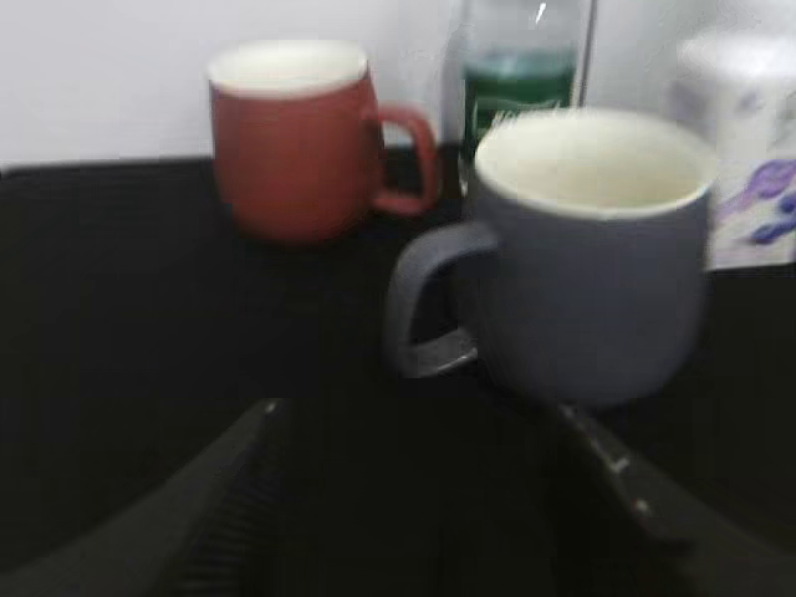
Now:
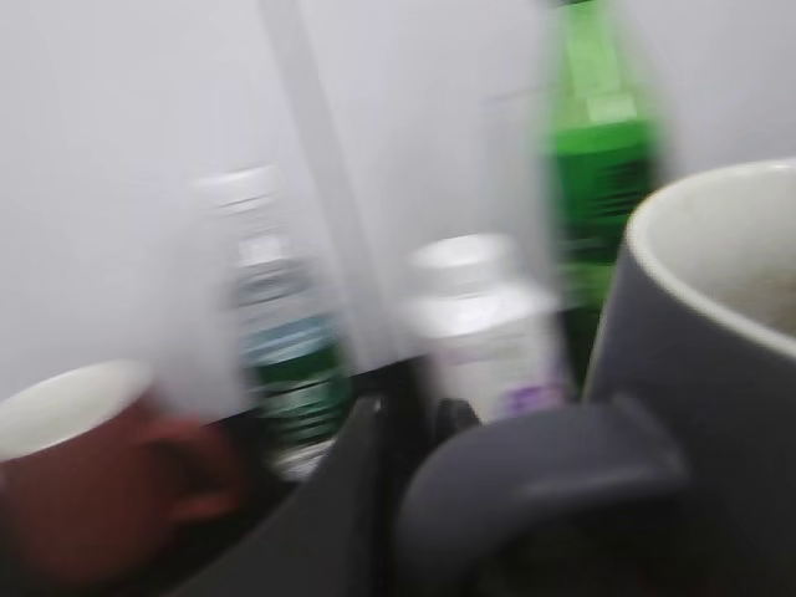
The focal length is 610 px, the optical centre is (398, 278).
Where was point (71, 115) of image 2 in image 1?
out of view
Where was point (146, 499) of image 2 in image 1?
[353, 175]
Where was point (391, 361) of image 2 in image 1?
hidden
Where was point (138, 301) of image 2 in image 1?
out of view
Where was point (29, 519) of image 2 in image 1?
[248, 157]
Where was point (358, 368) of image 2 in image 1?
hidden
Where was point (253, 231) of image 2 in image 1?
out of view
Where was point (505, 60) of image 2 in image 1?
out of view
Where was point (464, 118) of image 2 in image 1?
out of view
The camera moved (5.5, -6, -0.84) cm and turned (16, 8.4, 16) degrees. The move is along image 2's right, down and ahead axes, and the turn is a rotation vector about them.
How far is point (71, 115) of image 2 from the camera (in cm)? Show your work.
Match in image 1: out of view, so can't triangulate
Depth ~ 33.4 cm
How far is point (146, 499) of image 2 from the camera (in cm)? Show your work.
Match in image 1: (353, 175)
Lens distortion: small
Without the rotation = (353, 175) rotated by (-16, -8.4, -16) degrees = (259, 374)
Shift in y = 374 - 499 = -125 px
Pixels from centre = 374 - 278 = 96 px
Depth = (focal length * move down - pixels from centre * move ahead) / shift = (610 * (-6) - 96 * (-0.84)) / (-125) = (-3660 - (-80.64)) / (-125) = -3579.36 / (-125) = 28.6 cm
